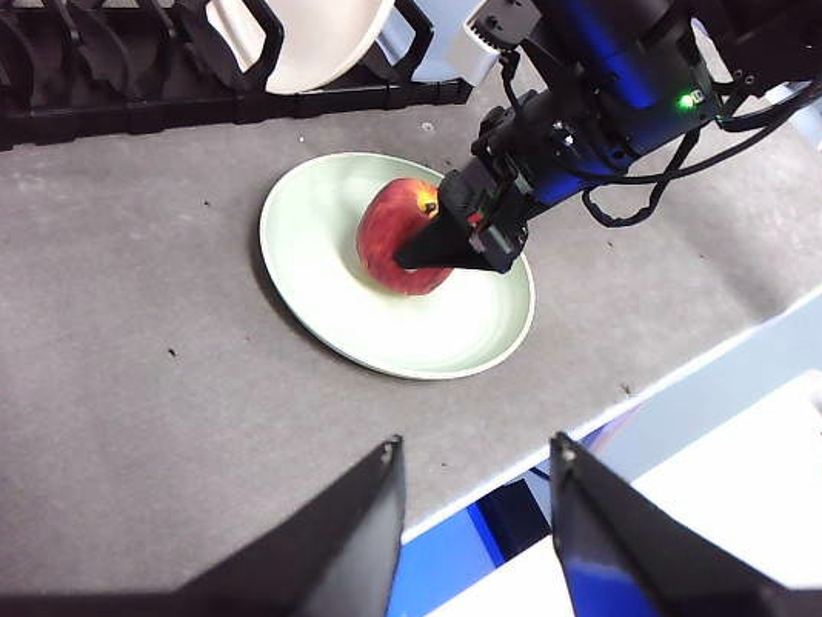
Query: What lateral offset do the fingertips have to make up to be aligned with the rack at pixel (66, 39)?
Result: left 244 mm
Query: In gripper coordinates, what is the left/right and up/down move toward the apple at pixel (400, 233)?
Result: left 48 mm and down 32 mm
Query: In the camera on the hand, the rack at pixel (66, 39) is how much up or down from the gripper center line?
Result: up 80 mm
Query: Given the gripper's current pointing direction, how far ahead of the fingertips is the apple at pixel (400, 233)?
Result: 312 mm
